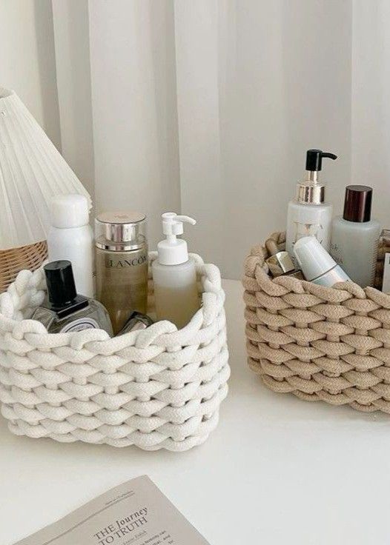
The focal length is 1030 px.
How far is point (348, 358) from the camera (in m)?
0.98
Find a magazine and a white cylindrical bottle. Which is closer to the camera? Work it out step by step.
Magazine: pixel (121, 520), depth ≈ 88.6 cm
White cylindrical bottle: pixel (174, 274), depth ≈ 101.5 cm
Compare the depths: 88.6 < 101.5
Closer: magazine
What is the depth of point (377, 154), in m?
1.21
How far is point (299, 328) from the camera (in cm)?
99.1
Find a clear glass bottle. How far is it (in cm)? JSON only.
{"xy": [121, 265], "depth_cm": 103.3}
